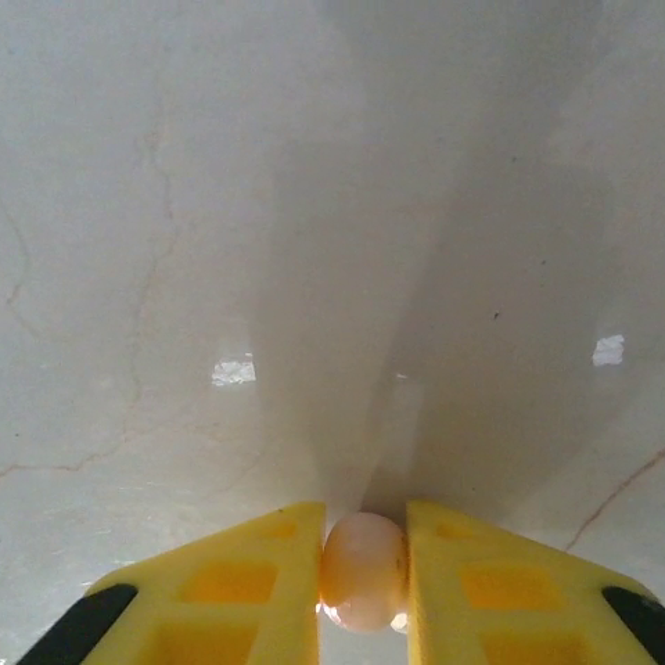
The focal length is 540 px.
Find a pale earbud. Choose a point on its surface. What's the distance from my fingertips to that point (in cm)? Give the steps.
Where the fingertips would meet: at (366, 527), depth ≈ 9.4 cm
Pale earbud: at (365, 571), depth ≈ 8.3 cm
Forward = object depth − fingertip depth = 8.3 − 9.4 = -1.1 cm
Right of the fingertips ≈ 0.0 cm
Down from the fingertips ≈ 0.3 cm
Straight-line distance = √(forward² + right² + down²) = √((-1.1)² + 0.0² + 0.3²) = 1.1 cm
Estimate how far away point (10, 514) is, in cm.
10.9
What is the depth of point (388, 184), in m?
0.065
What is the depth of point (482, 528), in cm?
7.8
